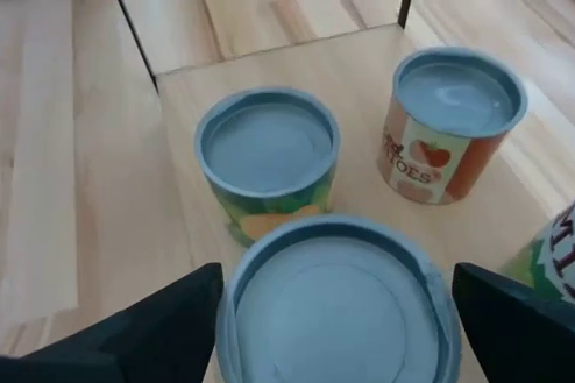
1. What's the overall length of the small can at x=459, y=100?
I'd put the small can at x=459, y=100 at 8.5 cm.
